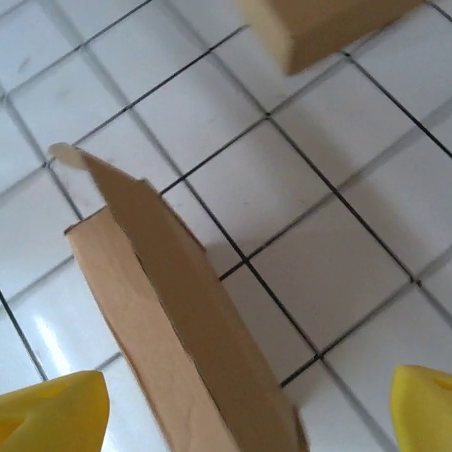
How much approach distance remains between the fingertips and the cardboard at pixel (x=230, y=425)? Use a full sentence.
Measured along the approach axis, the fingertips are short of the cardboard at pixel (x=230, y=425) by 43 millimetres.
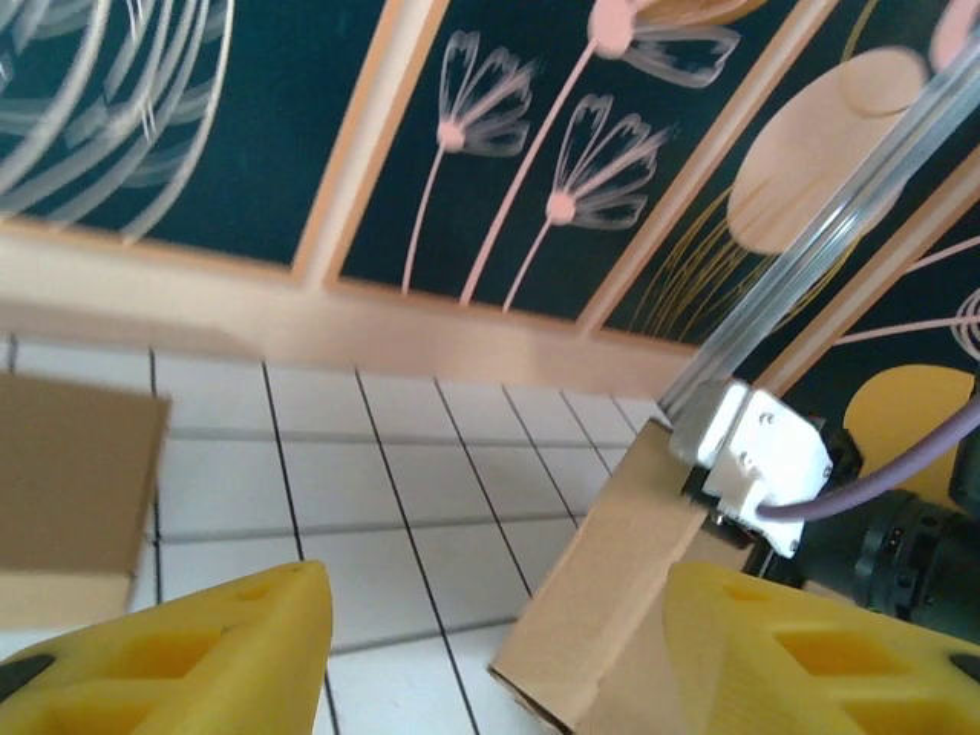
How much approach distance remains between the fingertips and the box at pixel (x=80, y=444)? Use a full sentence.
Measured along the approach axis, the fingertips are short of the box at pixel (x=80, y=444) by 263 millimetres.
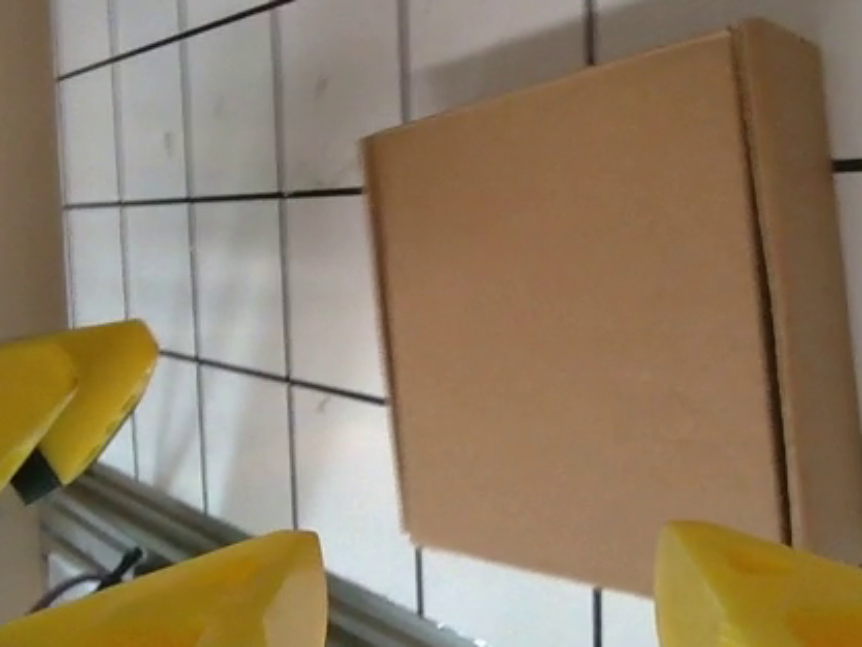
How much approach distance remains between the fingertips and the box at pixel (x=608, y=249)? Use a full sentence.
Measured along the approach axis, the fingertips are short of the box at pixel (x=608, y=249) by 144 millimetres.
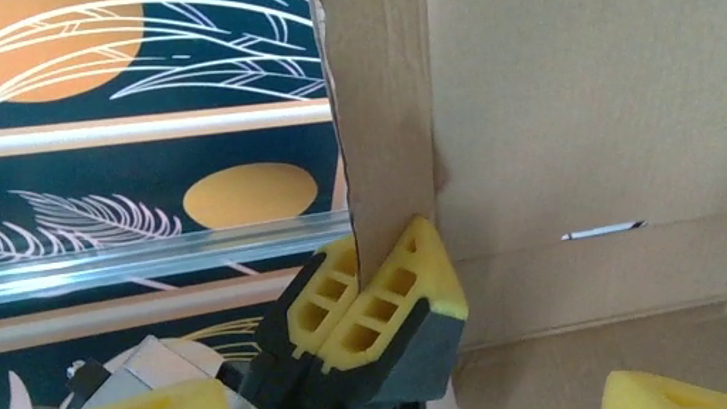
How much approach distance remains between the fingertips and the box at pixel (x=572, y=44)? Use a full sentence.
Measured along the approach axis, the fingertips are short of the box at pixel (x=572, y=44) by 124 millimetres.
